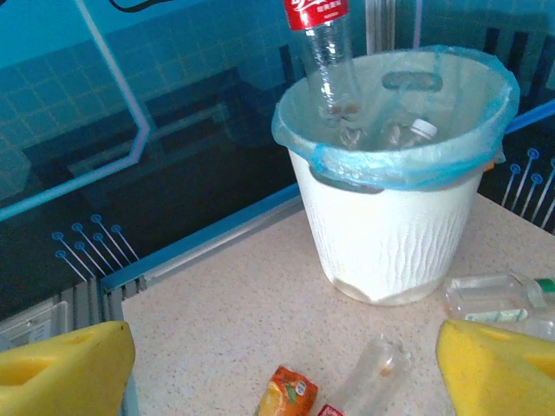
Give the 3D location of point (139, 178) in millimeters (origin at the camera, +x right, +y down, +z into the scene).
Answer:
(-263, -63, 638)

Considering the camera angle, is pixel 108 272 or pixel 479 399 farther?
pixel 108 272

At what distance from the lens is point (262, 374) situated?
487 millimetres

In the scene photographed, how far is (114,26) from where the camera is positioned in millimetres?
496

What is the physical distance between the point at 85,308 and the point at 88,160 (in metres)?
0.286

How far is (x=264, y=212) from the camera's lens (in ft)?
2.533

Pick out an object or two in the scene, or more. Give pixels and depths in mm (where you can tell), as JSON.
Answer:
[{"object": "round white bag-lined bin", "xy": [390, 242], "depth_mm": 412}, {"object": "clear red-labelled plastic bottle", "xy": [322, 52]}]

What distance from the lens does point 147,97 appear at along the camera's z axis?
1.868 ft

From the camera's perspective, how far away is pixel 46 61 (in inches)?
19.01

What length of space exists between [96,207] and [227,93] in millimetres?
325

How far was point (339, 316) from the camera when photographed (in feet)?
1.742

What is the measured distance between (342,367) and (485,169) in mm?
316

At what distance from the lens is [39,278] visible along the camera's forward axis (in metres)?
0.655

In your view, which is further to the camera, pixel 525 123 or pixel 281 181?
pixel 281 181

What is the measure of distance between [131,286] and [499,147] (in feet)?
2.187

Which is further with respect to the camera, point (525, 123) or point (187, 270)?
point (187, 270)

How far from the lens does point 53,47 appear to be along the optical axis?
18.79 inches

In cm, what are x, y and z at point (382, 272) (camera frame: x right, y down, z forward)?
(14.1, 8.3, 46.1)
